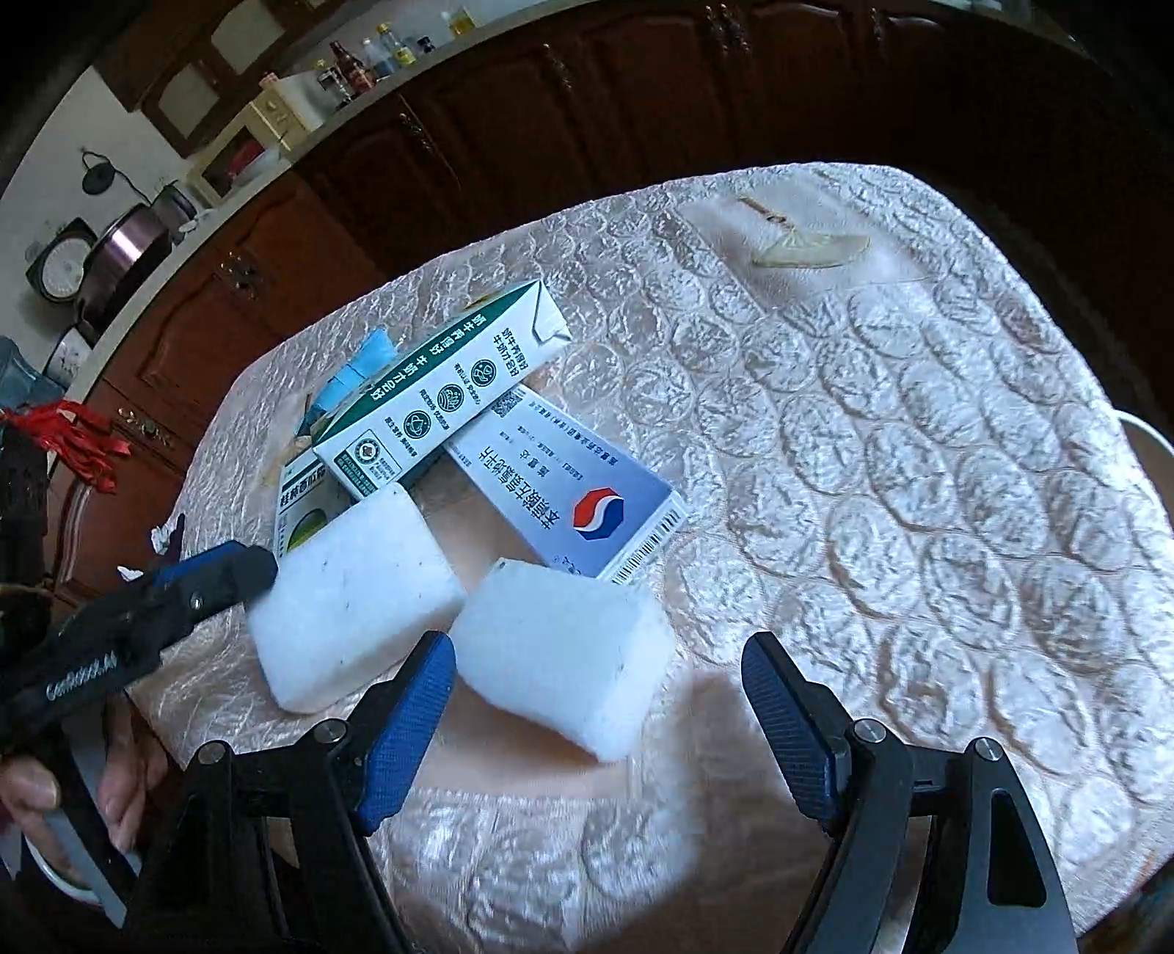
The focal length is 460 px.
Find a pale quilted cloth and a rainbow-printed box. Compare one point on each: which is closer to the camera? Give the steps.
Pale quilted cloth: pixel (915, 488), depth ≈ 12.5 cm
Rainbow-printed box: pixel (588, 508), depth ≈ 14.7 cm
Compare the depths: 12.5 < 14.7
Closer to the camera: pale quilted cloth
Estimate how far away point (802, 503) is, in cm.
14.1
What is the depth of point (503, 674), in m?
0.111
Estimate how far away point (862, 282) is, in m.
0.170
